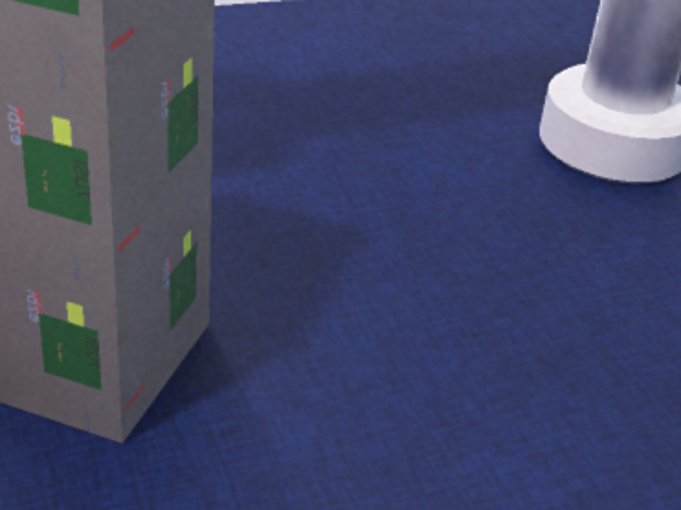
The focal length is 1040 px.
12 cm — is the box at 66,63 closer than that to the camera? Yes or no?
no
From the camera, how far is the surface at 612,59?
54.2 cm
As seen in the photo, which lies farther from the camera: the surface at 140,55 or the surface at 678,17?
the surface at 678,17
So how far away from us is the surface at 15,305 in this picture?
36.2 cm
